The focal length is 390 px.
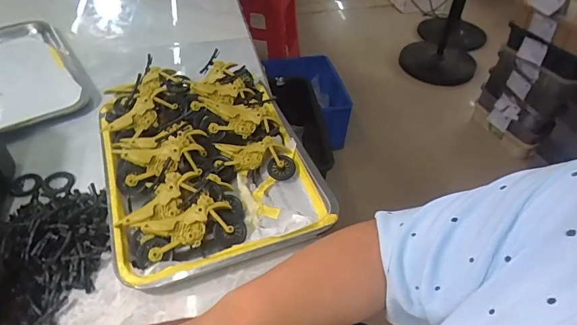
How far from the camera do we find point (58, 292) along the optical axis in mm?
404

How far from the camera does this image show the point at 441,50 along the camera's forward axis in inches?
90.38

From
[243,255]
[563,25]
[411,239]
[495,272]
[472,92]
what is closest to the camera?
[495,272]

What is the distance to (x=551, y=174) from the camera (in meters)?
0.26

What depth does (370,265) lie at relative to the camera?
363 mm

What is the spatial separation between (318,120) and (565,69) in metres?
0.90

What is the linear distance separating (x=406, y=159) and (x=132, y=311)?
1904 mm

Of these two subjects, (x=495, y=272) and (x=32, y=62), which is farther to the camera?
(x=32, y=62)

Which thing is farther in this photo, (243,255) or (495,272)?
(243,255)

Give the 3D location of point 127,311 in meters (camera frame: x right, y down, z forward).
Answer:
(-0.165, 0.153, 0.398)

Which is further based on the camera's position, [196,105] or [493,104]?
[493,104]

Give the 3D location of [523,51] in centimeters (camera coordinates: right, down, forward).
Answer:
(95.1, -44.9, 157.4)

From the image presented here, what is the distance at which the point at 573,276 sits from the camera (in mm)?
216

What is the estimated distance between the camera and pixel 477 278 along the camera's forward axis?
0.28 m

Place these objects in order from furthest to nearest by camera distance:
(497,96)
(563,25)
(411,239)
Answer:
(497,96) > (563,25) > (411,239)

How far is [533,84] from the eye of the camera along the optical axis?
1479 mm

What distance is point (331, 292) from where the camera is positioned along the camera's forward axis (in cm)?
34.3

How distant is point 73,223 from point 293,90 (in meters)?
0.96

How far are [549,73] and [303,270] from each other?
4.957 feet

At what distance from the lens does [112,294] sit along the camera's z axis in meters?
0.41

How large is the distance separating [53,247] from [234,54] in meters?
0.51

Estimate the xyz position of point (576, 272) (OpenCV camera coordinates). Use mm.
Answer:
(159, 60, 215)

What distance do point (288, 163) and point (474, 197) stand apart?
264mm
